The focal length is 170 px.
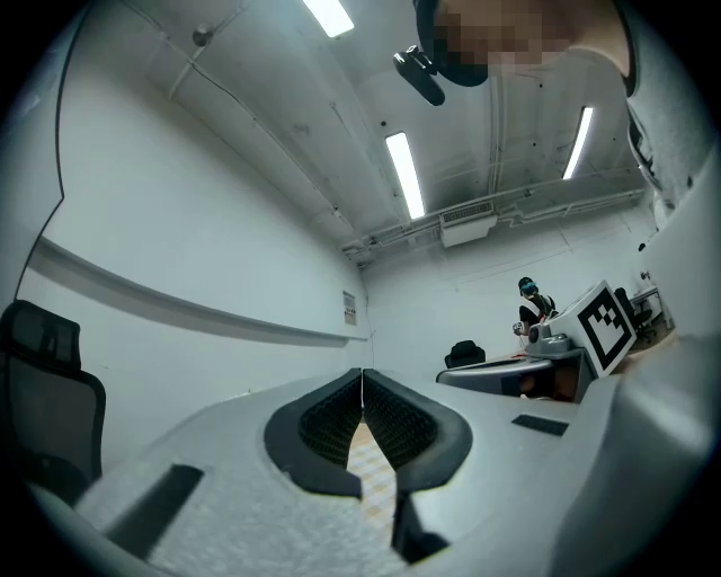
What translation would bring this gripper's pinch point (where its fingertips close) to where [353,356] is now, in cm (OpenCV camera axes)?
(-10.5, 103.0, 236.7)

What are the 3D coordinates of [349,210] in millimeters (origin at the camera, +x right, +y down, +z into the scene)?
(-149, -1160, 2467)

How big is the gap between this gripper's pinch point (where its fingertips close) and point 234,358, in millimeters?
1441

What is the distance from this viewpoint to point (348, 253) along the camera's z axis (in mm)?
2995

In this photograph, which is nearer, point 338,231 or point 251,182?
point 251,182

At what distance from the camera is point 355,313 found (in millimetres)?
2762

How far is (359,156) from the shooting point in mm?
1744

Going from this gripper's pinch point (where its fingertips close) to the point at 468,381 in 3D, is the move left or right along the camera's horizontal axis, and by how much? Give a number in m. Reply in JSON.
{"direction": "right", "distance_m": 0.091}

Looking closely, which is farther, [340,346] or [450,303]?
[450,303]

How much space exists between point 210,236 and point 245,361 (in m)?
0.999

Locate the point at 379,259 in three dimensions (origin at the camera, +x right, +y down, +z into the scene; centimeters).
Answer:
(39.8, -53.3, 341.5)

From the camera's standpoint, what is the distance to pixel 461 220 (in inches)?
89.98

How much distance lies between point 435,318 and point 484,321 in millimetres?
817

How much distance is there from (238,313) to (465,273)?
10.468ft

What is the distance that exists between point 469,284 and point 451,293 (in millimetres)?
354

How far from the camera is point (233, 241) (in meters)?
1.177

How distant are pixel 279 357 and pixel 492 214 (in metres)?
3.478

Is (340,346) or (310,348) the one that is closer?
(310,348)

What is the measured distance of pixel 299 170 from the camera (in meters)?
1.555

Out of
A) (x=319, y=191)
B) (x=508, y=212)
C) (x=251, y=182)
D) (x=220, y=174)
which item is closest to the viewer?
(x=220, y=174)

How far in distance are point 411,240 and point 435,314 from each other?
1.419 metres

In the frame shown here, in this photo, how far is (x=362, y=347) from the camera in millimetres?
2721

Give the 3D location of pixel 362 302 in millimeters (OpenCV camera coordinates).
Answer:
(49, 309, 3111)

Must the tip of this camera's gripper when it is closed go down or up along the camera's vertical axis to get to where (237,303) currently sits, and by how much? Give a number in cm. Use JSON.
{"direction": "down", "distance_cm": 8.0}

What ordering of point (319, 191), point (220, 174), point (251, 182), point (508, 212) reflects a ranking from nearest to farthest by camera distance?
point (220, 174), point (251, 182), point (319, 191), point (508, 212)

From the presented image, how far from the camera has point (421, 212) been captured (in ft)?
6.585

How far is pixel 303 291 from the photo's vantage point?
5.956 feet
